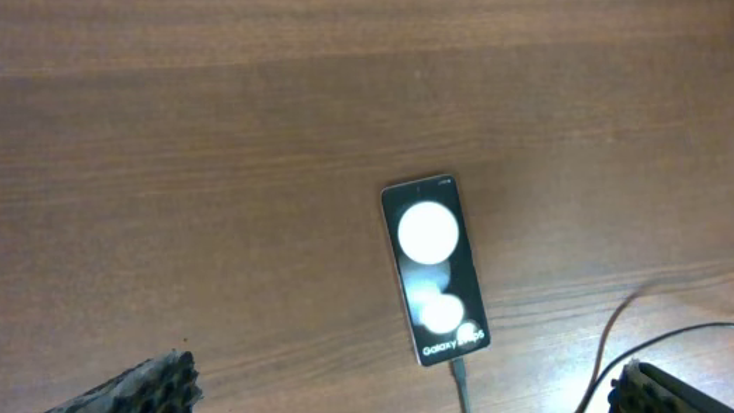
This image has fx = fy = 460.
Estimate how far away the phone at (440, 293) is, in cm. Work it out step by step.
Real span ≈ 16.4 cm
Opposite edges: (415, 180), (455, 357)
Span in pixels = √((455 - 415)² + (357 - 180)²) = 181 px
Distance from the camera = focal length · real span / span in pixels = 460 · 16.4 / 181 = 41.7 cm
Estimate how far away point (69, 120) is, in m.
0.351
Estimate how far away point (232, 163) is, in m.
0.379
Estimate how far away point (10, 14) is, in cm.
34.3
